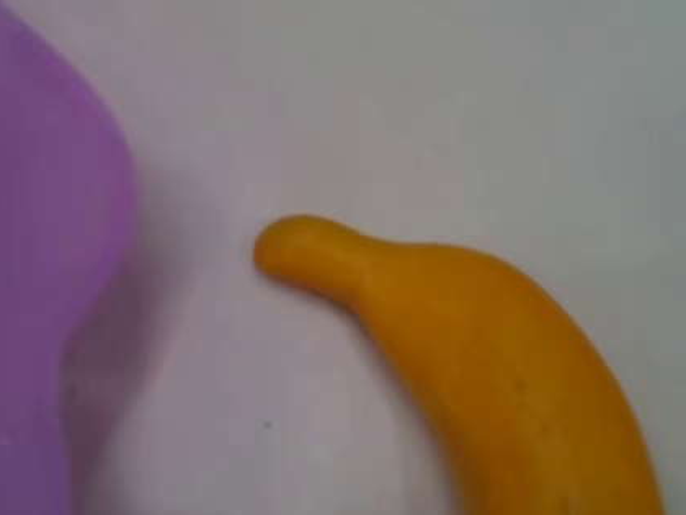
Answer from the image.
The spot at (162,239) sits 23 centimeters from the camera.
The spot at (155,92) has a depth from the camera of 24 centimeters.
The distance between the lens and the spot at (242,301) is 23 centimeters.
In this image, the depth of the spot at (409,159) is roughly 24 centimeters.
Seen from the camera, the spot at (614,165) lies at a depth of 24 centimeters.
